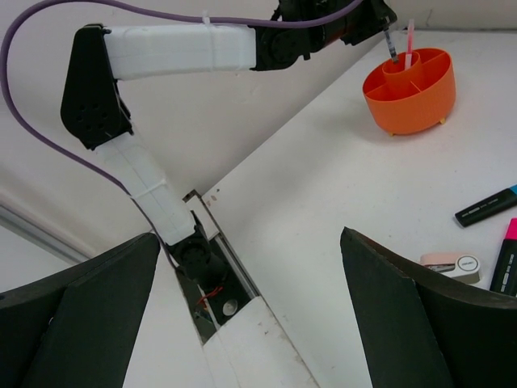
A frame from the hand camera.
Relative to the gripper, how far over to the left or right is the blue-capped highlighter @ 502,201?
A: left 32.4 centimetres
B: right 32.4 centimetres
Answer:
B
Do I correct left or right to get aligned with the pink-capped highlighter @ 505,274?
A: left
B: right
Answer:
B
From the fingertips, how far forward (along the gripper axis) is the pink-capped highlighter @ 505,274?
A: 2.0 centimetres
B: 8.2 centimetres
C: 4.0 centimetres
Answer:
B
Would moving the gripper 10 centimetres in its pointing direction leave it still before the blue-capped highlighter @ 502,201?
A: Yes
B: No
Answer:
A
